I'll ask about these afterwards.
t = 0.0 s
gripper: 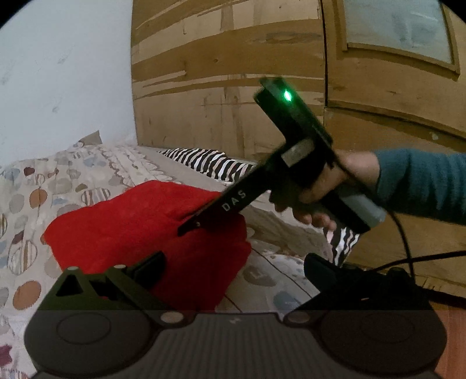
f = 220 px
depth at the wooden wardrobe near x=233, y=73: 83.8 cm
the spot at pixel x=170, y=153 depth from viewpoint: 86.6 cm
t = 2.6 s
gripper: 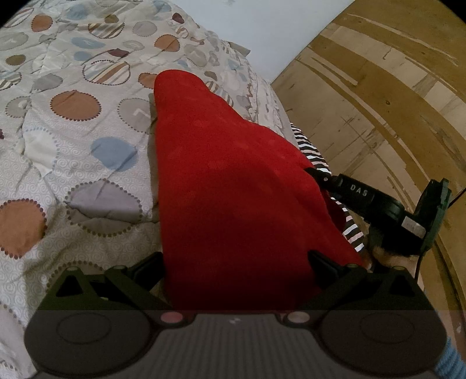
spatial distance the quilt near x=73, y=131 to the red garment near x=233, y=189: 16.4 cm
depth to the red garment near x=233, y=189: 14.4 cm
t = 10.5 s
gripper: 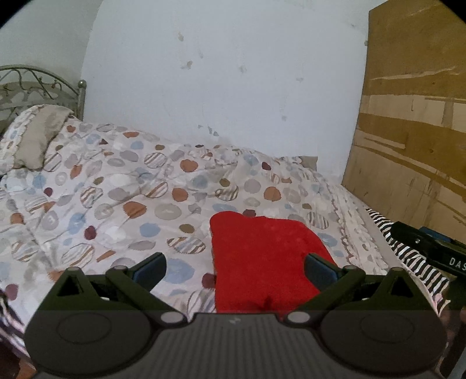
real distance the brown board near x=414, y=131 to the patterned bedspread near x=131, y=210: 139.4 cm
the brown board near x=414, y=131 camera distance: 86.4 cm
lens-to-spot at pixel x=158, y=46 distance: 127.0 cm
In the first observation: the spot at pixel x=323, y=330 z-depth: 4.9 cm
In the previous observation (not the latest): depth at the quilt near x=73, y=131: 15.5 cm
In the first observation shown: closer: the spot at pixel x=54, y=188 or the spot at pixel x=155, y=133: The spot at pixel x=54, y=188
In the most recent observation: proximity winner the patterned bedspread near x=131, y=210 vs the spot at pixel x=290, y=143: The patterned bedspread near x=131, y=210
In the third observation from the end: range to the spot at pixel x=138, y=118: 140.4 cm
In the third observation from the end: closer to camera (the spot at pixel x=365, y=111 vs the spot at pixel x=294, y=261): The spot at pixel x=294, y=261
